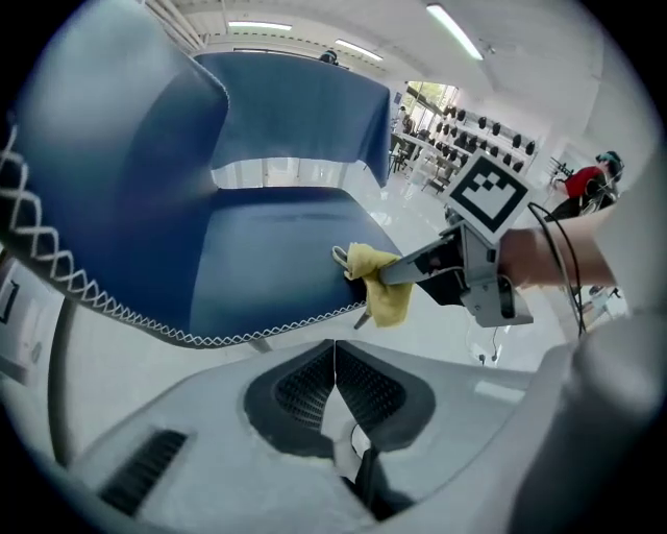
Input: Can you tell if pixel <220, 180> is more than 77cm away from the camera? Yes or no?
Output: No
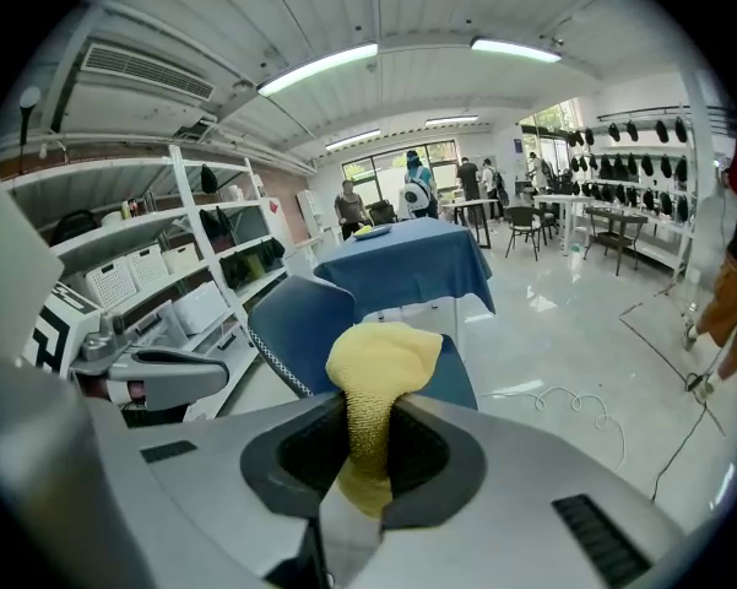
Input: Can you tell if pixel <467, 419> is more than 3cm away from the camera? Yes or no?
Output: Yes
